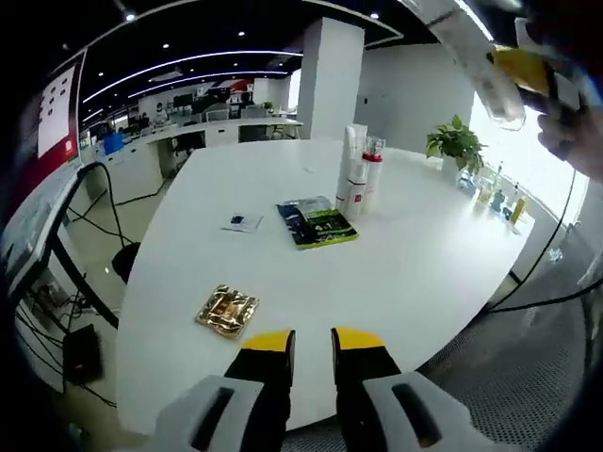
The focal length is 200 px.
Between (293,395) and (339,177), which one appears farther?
(339,177)

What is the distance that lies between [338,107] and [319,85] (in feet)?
1.499

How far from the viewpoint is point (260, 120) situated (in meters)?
2.462

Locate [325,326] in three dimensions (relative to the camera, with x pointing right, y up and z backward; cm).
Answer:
(1.8, -10.2, -21.3)

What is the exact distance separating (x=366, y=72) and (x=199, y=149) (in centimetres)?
355.9

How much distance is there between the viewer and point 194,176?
54.6cm

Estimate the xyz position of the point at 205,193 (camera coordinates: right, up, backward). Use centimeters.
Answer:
(-26.6, 11.2, -44.9)

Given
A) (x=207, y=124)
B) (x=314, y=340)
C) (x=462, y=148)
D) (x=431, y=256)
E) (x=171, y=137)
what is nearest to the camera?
(x=314, y=340)

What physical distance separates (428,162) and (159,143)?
119.62 inches

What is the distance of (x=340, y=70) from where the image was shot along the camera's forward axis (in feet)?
6.637

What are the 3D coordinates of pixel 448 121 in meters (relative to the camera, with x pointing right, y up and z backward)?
(1.837, 1.542, -1.837)

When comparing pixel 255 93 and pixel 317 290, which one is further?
pixel 255 93

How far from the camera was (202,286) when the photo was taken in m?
0.235

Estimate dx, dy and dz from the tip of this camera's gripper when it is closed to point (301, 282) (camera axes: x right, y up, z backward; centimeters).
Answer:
(-0.8, -1.1, -13.8)

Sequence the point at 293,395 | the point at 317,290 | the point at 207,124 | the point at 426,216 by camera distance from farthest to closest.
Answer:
the point at 207,124 → the point at 426,216 → the point at 317,290 → the point at 293,395

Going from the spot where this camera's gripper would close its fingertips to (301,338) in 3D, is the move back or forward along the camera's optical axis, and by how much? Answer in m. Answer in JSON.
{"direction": "forward", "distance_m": 0.074}

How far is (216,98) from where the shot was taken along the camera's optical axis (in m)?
3.637

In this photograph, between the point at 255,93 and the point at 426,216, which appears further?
the point at 255,93

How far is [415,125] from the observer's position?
2311mm

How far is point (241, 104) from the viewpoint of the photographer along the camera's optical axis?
346.2 cm

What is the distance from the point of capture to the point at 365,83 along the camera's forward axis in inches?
109.24

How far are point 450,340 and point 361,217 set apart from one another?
0.974ft

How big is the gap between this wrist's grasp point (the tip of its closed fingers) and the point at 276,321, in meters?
0.106

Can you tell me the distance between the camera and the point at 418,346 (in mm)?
191

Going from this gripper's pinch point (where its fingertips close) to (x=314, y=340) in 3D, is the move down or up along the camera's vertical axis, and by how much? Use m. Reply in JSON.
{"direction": "down", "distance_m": 0.062}

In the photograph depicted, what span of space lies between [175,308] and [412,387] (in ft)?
0.856

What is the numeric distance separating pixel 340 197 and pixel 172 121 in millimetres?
5548
